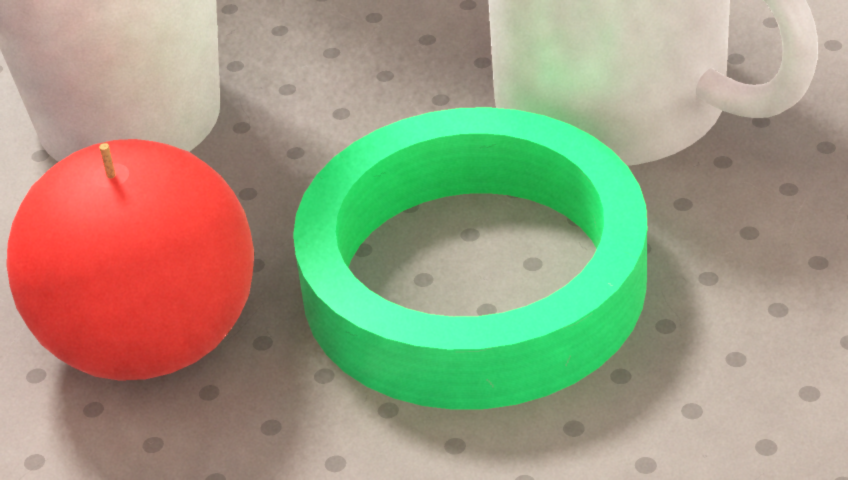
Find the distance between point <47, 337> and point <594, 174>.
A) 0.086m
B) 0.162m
B
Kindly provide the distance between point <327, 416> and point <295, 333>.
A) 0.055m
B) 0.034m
B
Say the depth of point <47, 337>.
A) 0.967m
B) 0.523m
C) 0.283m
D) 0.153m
B
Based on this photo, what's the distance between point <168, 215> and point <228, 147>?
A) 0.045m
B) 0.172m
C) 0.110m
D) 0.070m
C
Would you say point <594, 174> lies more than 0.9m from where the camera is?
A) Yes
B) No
B
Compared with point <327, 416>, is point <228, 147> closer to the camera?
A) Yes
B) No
B
